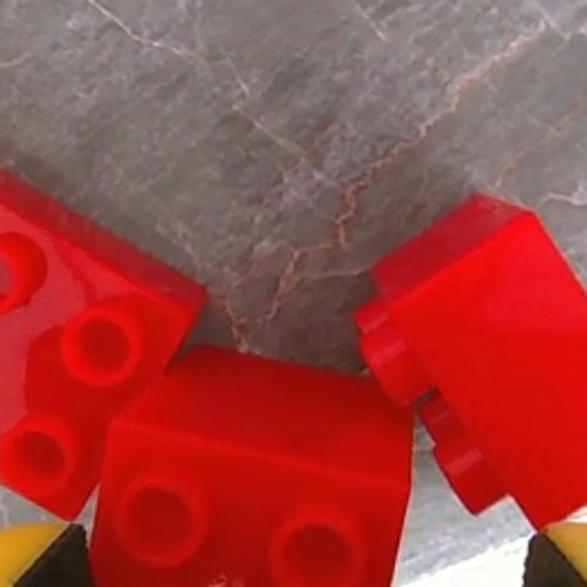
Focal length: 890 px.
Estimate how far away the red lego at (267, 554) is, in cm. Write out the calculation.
True span ≈ 3.1 cm
Endpoints: (98, 520), (388, 579)
Apparent span = √((388 - 98)² + (579 - 520)²) = 296 px
Depth = focal length · true span / apparent span = 890 · 3.1 / 296 = 9.3 cm
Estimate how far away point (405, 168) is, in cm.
12.5
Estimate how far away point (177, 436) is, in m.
0.092
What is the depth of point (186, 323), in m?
0.110
